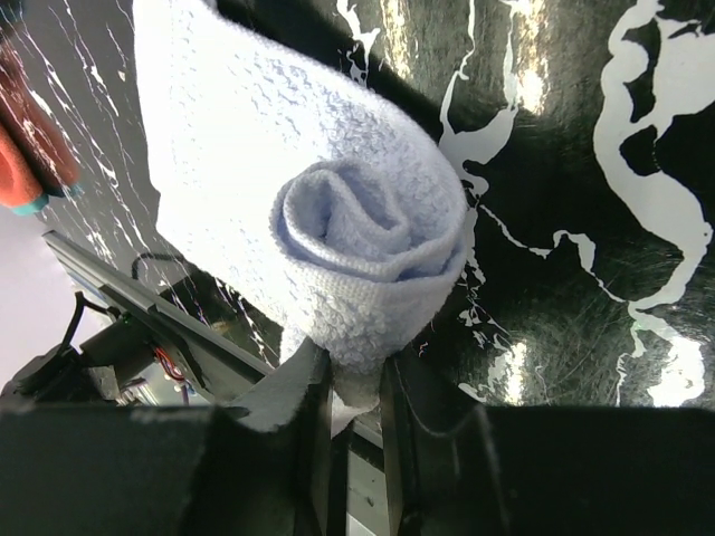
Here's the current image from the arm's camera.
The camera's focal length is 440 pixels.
<question>Which of the two, the spot at 611,310 or the spot at 191,217, is further from the camera?</question>
<answer>the spot at 191,217</answer>
<question>Q: distance between the spot at 464,48 and the spot at 191,217, in mm? A rough figure will do.</question>
<answer>139 mm</answer>
<question>I need to know: is the spot at 116,255 over 200 mm from the camera? (Y/N)</question>
<answer>Y</answer>
